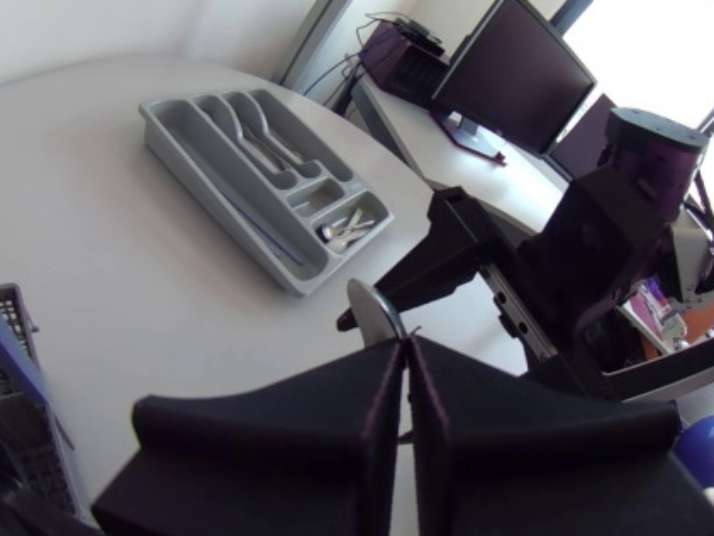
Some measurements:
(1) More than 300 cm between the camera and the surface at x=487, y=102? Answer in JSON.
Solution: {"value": false}
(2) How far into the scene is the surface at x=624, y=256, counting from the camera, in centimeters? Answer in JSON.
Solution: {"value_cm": 12.6}
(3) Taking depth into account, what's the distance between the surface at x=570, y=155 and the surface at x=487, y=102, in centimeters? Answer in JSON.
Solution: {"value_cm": 55.0}
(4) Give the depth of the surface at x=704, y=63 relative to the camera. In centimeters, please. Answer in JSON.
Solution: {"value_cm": 132.0}
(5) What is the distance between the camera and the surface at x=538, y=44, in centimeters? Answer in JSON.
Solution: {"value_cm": 101.3}
